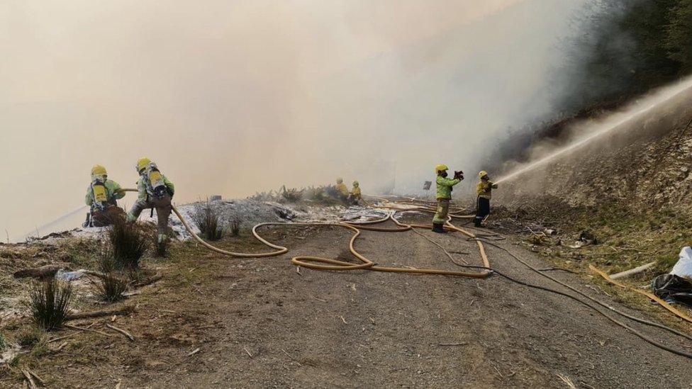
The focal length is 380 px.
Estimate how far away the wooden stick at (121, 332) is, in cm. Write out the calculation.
Endpoints: (106, 323), (134, 339)
True span ≈ 35.5 cm
Apparent span = √((134 - 106)² + (339 - 323)²) = 32 px
Depth = focal length · true span / apparent span = 380 · 35.5 / 32 = 421.6 cm
